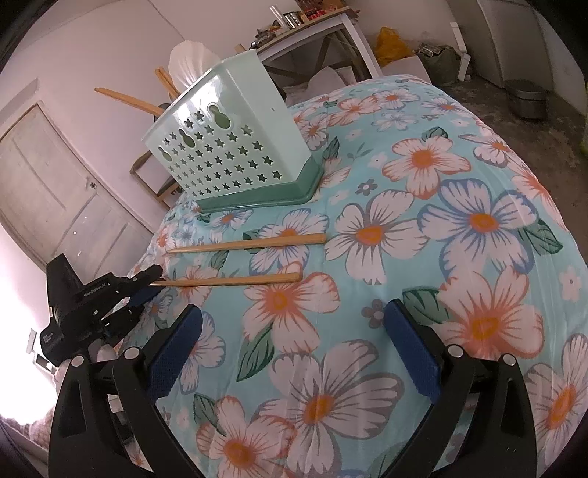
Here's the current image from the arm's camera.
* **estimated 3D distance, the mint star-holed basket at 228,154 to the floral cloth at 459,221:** 7.5 in
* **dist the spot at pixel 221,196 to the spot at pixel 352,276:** 7.6 in
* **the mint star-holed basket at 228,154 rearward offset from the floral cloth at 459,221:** 3.7 in
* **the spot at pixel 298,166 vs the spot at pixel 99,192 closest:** The spot at pixel 298,166
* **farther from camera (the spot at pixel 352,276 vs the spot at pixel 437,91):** The spot at pixel 437,91
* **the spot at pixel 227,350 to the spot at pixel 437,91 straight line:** 14.6 in
